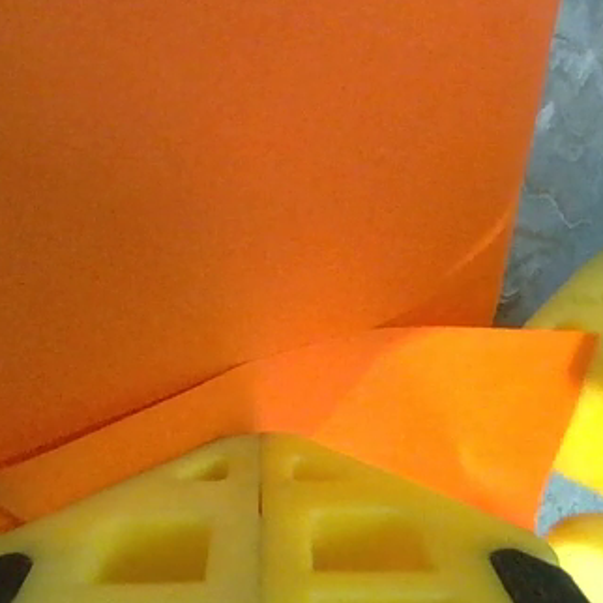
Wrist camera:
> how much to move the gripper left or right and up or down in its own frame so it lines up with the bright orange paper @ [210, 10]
left 0.005 m, then up 0.057 m
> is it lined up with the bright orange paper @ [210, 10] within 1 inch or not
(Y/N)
N
